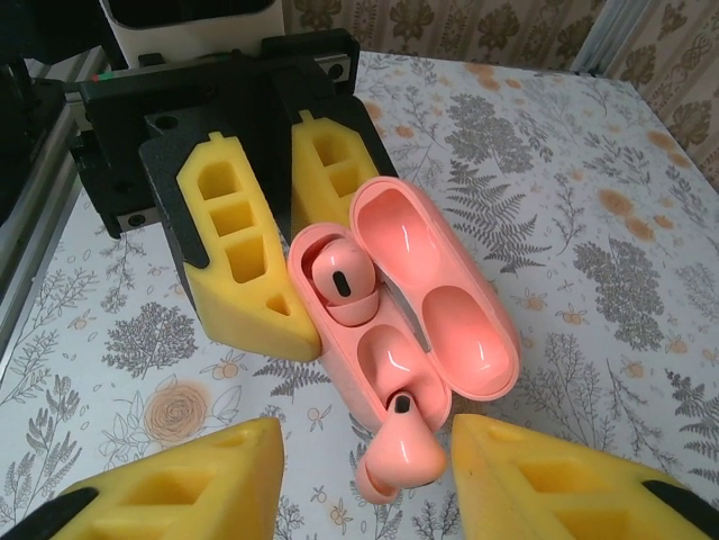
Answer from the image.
From the viewpoint of this shot, is the empty well near <382, 354> under 60 mm away?
A: No B: Yes
Answer:
A
Is the camera closer to the spot at <205, 450> than to the spot at <265, 315>?
A: No B: Yes
Answer:
B
Is it the spot at <91, 385> or the spot at <439, 78> that's farther from the camera?
A: the spot at <439, 78> B: the spot at <91, 385>
Answer:
A
Which is farther away in this picture, the spot at <344, 269> or the spot at <191, 135>?
A: the spot at <191, 135> B: the spot at <344, 269>
Answer:
A
Say the depth of the spot at <525, 456>.
A: 134 mm B: 71 mm
Answer:
B
What's the spatial distance between the spot at <439, 78> and the empty well near <382, 354>?
A: 930 mm B: 576 mm
Answer:
B
how far is the spot at <205, 450> from the spot at <525, 456> in real life
A: 54 mm B: 83 mm
Answer:
A
